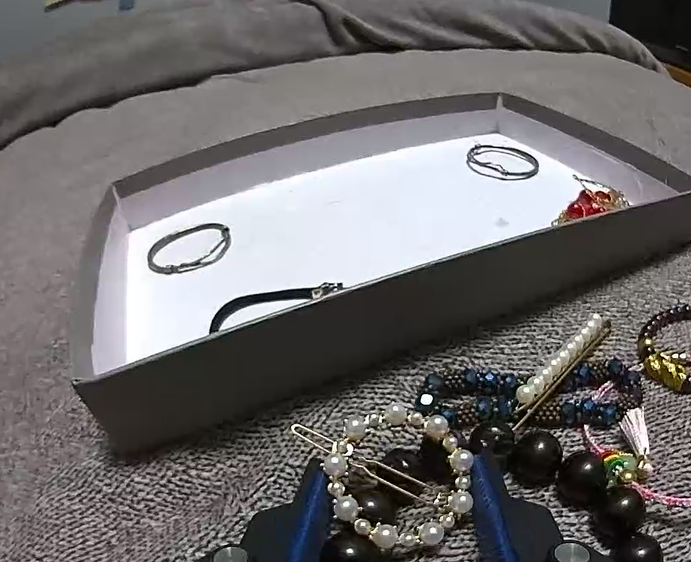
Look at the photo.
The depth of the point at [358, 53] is 70.7 centimeters.
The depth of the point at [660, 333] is 15.2 centimeters.
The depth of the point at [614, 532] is 8.8 centimeters.
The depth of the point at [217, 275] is 21.7 centimeters.
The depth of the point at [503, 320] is 16.7 centimeters.
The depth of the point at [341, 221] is 24.5 centimeters.
